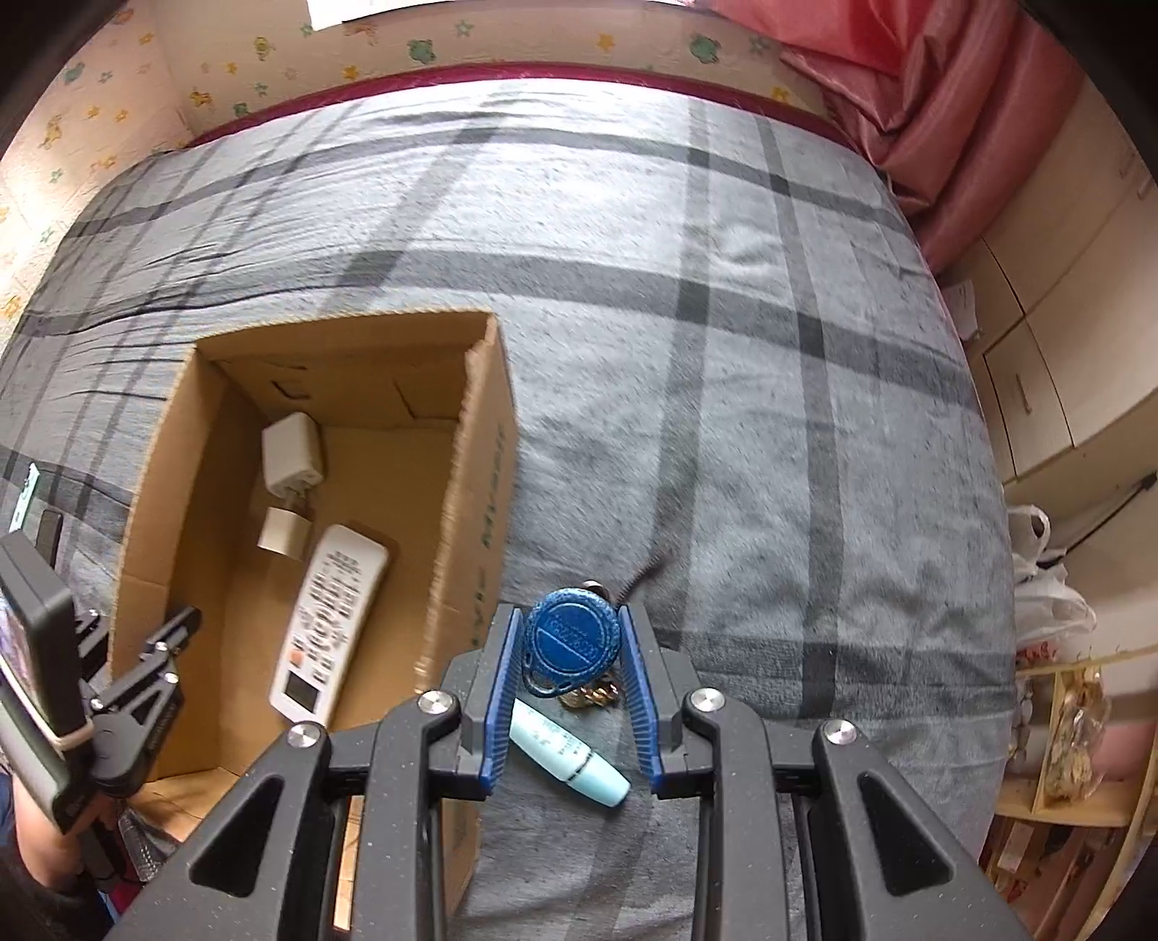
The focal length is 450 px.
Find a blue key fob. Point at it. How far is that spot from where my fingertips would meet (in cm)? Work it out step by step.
Where the fingertips would meet: at (574, 625), depth ≈ 12.9 cm
Blue key fob: at (572, 628), depth ≈ 11.9 cm
Ahead = object depth - fingertip depth = 11.9 - 12.9 = -1.0 cm
Right of the fingertips ≈ -0.1 cm
Down from the fingertips ≈ -0.2 cm
Distance = sqrt(ahead^2 + right^2 + down^2) = sqrt((-1.0)^2 + (-0.1)^2 + (-0.2)^2) = 1.0 cm
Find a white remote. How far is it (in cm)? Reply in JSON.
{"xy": [347, 563], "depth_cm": 24.5}
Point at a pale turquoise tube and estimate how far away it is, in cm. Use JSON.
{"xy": [544, 740], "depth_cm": 22.3}
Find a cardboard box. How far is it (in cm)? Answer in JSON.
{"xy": [407, 397], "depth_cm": 26.6}
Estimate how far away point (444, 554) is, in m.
0.157
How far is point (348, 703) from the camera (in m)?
0.240
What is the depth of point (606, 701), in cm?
25.0
